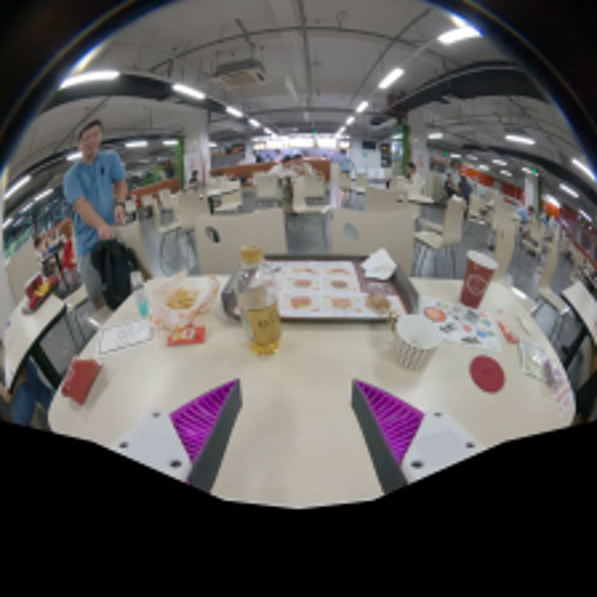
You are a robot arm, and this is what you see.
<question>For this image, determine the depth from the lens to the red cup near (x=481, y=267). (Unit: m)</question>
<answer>0.401 meters</answer>
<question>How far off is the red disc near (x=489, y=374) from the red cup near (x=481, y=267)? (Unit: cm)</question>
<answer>24.2 centimeters</answer>
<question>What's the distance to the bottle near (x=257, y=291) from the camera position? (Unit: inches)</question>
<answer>12.2 inches</answer>
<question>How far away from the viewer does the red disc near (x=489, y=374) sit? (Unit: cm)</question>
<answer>29.2 centimeters</answer>
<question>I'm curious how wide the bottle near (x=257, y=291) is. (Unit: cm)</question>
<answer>5.2 centimeters</answer>
